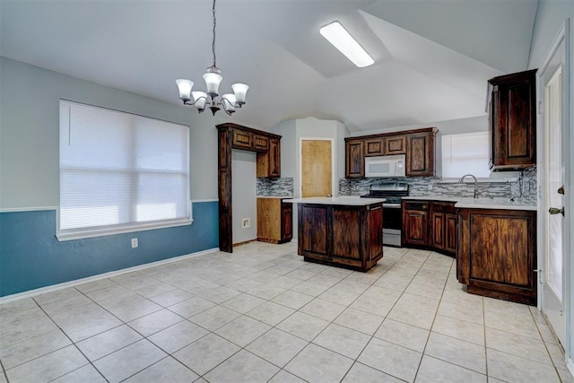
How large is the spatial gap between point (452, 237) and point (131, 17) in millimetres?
4956

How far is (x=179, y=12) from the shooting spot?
109 inches

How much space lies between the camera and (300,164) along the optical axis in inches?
215

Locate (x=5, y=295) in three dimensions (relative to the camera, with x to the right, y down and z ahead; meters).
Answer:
(-2.77, 1.03, 2.61)

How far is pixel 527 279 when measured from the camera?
7.86 feet

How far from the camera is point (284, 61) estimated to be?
12.9 feet

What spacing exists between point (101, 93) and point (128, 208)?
4.91ft

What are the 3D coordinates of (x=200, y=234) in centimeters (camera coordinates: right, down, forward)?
(-146, 73, 445)

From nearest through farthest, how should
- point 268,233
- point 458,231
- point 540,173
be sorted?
point 540,173 → point 458,231 → point 268,233

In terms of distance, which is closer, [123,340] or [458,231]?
[123,340]

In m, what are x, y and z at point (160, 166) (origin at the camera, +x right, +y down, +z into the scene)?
(-1.91, -0.38, 3.96)

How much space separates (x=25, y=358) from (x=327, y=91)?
4.95 metres

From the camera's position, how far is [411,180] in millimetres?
5246

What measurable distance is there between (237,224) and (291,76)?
287cm

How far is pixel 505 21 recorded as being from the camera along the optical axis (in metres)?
2.39

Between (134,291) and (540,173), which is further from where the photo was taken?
(134,291)

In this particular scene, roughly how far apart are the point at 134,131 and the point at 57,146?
0.90 meters

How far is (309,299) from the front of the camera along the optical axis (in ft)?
8.54

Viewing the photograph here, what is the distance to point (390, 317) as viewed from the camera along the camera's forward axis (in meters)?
2.23

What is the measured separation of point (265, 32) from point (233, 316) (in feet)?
10.6

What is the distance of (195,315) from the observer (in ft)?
7.54

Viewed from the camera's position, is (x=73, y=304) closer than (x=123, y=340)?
No

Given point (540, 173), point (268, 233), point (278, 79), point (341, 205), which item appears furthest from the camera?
point (268, 233)
